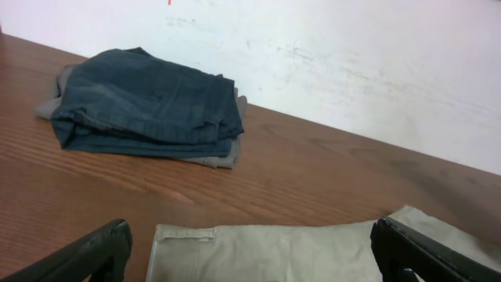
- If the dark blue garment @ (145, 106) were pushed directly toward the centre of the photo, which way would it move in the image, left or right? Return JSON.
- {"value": "right"}
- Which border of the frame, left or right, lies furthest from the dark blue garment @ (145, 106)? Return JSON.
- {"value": "right"}
